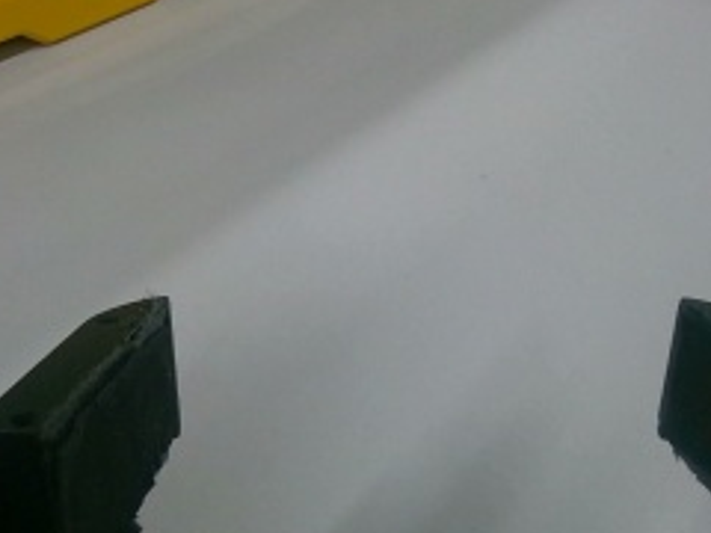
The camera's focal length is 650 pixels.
Input: Report the depth value at point (641, 128). A rough figure will do.
Output: Roughly 25 centimeters.
Input: Range to point (54, 451)? A rough figure will do.
Output: Roughly 6 centimeters.
Input: Given point (291, 31) and point (1, 330), return the one farther from the camera.
Output: Point (291, 31).
